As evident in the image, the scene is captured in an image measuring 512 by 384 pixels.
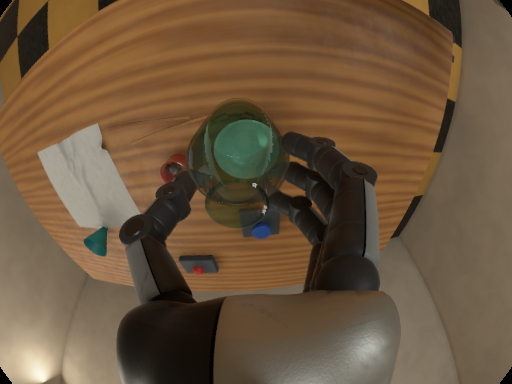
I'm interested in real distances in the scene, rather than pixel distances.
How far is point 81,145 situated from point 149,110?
0.919 ft

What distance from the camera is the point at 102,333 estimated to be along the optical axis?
1.235m

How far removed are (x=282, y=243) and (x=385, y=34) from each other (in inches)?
29.72

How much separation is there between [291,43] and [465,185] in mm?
2144

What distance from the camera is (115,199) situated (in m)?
0.505

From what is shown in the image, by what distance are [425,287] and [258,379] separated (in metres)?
2.861

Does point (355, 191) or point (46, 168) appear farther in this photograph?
point (46, 168)

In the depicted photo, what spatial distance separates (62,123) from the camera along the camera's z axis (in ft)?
1.041

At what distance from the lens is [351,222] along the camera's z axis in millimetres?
52

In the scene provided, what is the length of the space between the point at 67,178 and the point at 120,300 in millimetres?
2146

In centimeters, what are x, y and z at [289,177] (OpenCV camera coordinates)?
(2.3, -1.0, 12.7)

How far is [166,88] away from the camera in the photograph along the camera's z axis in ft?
1.098

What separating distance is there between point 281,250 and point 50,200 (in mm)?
1090

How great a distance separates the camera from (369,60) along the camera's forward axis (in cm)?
30.8

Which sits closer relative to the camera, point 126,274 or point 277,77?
point 277,77

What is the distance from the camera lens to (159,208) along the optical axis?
0.096m

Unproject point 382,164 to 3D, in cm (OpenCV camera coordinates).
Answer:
(40.2, -8.7, 49.6)

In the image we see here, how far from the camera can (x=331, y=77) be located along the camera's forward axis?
34.3cm

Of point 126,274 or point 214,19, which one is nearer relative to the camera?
point 214,19

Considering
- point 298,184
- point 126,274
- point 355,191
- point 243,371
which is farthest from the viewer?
point 126,274

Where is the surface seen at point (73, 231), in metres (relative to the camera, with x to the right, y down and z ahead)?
(-0.921, 0.199, 0.606)

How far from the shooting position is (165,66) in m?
0.304

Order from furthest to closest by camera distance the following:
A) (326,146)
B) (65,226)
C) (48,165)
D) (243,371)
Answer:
(65,226) → (48,165) → (326,146) → (243,371)
